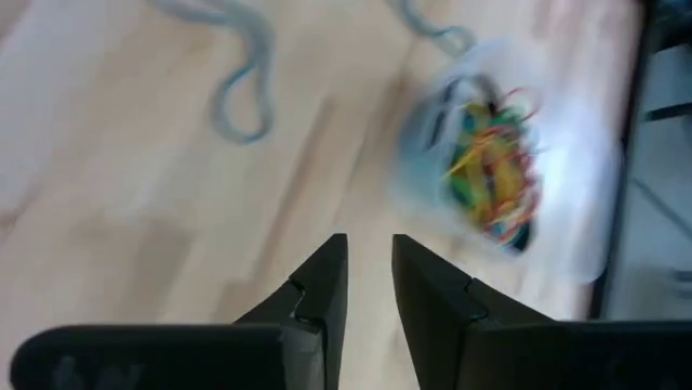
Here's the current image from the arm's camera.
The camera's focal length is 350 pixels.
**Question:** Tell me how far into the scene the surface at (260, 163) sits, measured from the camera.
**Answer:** around 0.250 meters

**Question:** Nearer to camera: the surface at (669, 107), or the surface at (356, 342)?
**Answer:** the surface at (356, 342)

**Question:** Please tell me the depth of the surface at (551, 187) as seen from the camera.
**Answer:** around 0.409 meters

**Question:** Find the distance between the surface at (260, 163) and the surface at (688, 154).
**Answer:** around 3.345 meters

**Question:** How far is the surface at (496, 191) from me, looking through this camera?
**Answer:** around 0.291 meters

